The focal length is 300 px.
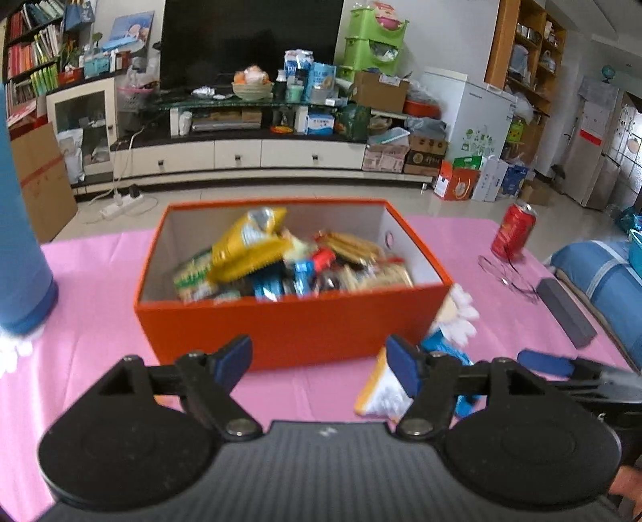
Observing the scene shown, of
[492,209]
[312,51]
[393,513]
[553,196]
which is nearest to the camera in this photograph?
[393,513]

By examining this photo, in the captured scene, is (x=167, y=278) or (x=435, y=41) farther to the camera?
(x=435, y=41)

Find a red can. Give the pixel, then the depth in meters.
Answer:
(513, 232), 0.488 meters

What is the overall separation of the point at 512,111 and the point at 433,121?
730 millimetres

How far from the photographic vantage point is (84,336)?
0.843 ft

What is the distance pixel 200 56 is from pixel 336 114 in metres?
0.862

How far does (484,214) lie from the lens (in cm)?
174.7

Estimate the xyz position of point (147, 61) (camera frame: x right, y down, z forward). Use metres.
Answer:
(-1.110, -1.239, 1.222)

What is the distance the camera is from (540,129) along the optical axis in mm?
2221

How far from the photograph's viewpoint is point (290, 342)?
25.6 centimetres

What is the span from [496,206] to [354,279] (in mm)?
2042

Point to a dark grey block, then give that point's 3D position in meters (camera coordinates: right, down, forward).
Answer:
(566, 306), at (0.407, 0.069, 0.393)

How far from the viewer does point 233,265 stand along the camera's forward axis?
262 mm

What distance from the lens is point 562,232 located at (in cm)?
188.5

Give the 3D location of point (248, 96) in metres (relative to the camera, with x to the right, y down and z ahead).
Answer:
(-0.416, -0.856, 1.297)

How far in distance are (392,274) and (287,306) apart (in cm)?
13.8

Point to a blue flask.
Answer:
[20, 249]

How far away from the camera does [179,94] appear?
1.292m

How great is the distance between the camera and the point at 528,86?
186.7 centimetres

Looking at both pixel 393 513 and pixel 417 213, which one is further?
pixel 417 213
